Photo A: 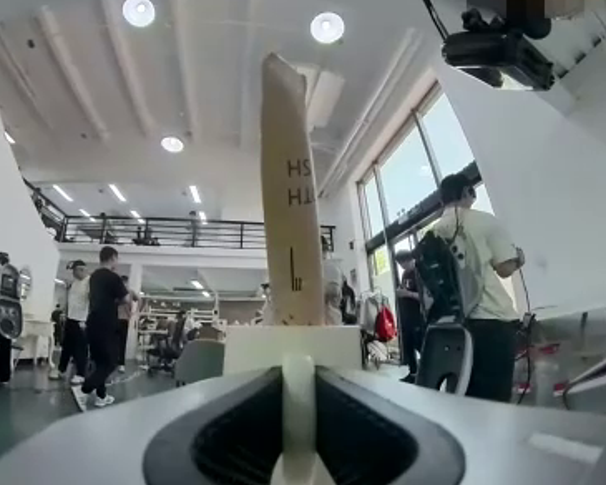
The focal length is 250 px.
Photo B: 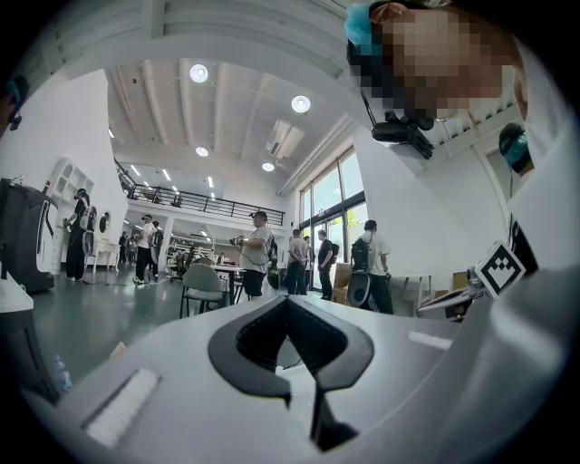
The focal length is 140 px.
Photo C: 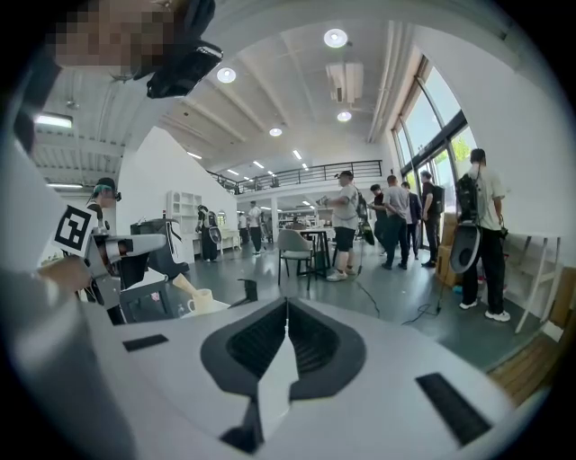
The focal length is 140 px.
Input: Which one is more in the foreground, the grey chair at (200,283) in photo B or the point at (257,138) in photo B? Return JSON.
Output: {"result": "grey chair at (200,283) in photo B"}
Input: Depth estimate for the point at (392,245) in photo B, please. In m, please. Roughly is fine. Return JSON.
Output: {"result_m": 2.2}
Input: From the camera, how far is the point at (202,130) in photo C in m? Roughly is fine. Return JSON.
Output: {"result_m": 5.3}
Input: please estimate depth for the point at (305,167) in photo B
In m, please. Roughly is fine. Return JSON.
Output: {"result_m": 5.7}
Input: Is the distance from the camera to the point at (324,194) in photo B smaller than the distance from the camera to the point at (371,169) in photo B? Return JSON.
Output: {"result": false}
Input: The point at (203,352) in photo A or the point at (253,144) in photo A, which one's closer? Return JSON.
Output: {"result": "point at (203,352) in photo A"}
